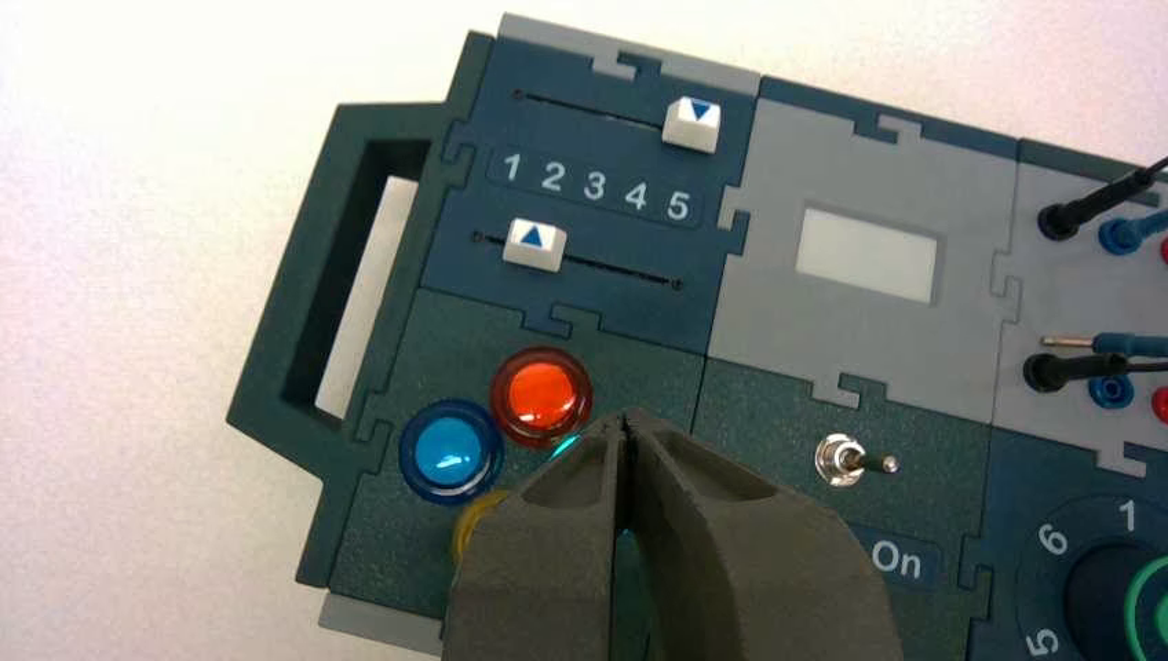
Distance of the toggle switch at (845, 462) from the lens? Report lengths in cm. 19.1 centimeters.
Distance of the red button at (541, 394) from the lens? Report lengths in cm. 18.8 centimeters.
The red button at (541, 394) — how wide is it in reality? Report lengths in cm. 3.3 centimeters.
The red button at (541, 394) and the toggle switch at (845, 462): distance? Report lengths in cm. 9.9 centimeters.
